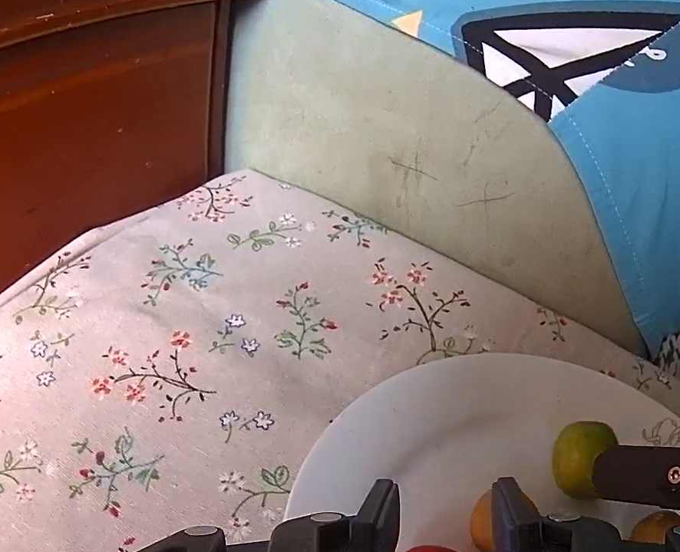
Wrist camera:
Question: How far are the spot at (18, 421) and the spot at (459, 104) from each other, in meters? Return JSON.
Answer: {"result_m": 0.270}

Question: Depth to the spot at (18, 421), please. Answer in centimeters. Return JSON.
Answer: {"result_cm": 22.9}

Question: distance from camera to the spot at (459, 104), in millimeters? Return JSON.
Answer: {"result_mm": 295}

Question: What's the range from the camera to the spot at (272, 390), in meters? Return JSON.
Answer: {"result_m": 0.254}

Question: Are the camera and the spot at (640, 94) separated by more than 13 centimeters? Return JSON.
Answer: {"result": true}

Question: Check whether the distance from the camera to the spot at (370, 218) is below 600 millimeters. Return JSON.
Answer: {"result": true}

